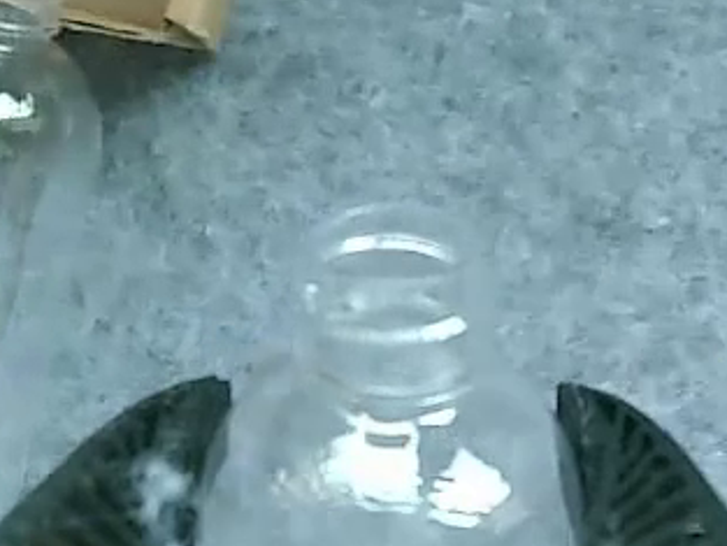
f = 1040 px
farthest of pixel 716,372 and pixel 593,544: pixel 716,372
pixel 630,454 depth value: 108 millimeters
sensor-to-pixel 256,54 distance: 210 millimeters
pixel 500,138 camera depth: 213 millimeters
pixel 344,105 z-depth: 212 millimeters
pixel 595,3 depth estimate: 210 millimeters
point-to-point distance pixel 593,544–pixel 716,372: 133 millimeters
